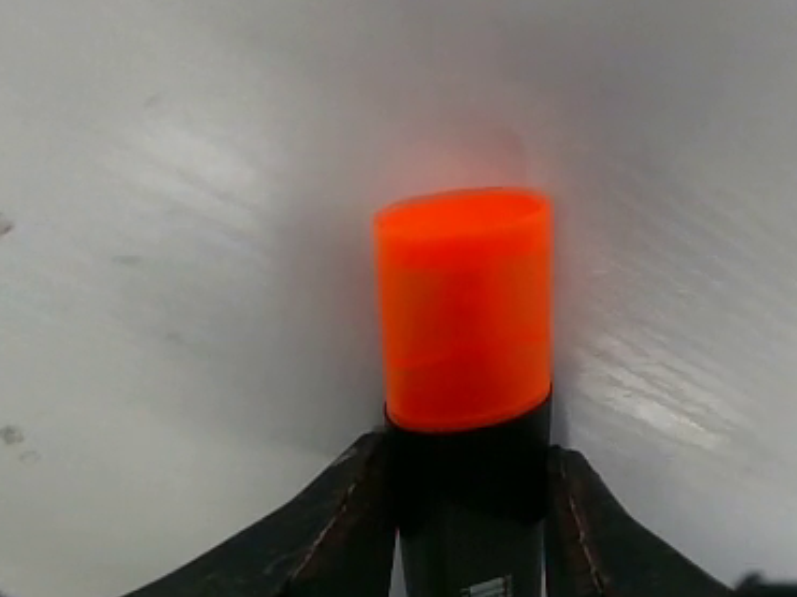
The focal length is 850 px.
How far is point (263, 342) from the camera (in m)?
0.14
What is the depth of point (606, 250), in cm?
13.4
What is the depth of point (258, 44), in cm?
11.4
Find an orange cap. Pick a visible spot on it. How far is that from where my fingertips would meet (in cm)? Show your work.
Where the fingertips would meet: pixel (468, 461), depth ≈ 14.9 cm
Orange cap: pixel (462, 252), depth ≈ 11.8 cm
Ahead = object depth − fingertip depth = 11.8 − 14.9 = -3.1 cm
Right of the fingertips ≈ 0.0 cm
Down from the fingertips ≈ -3.3 cm
Total distance = √(ahead² + right² + down²) = √((-3.1)² + 0.0² + (-3.3)²) = 4.5 cm
